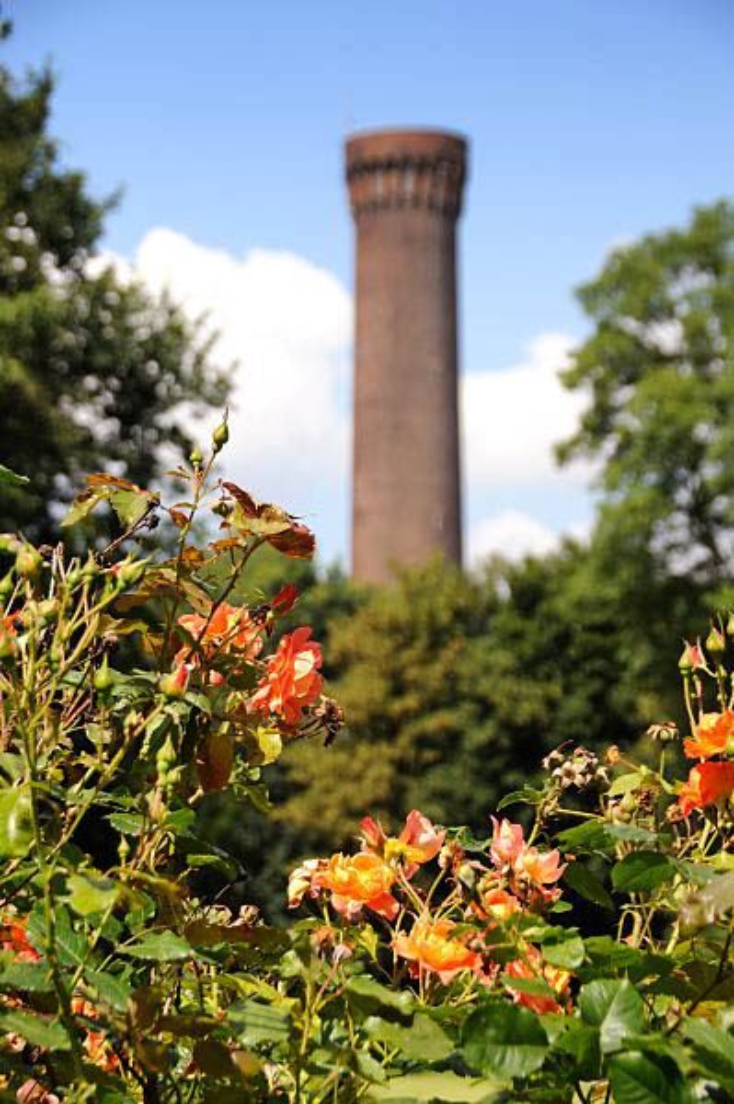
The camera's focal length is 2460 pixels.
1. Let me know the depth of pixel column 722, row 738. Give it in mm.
1449
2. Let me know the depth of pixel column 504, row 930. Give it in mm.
1442
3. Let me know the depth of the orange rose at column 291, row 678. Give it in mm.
1469
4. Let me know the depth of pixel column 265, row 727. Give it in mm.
1469
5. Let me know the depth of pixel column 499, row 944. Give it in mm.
1442
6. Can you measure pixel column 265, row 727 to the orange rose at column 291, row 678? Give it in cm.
3.3
